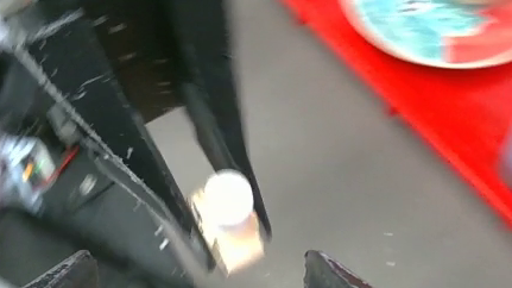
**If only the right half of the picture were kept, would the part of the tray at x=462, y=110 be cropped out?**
no

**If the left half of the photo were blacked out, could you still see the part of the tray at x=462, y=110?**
yes

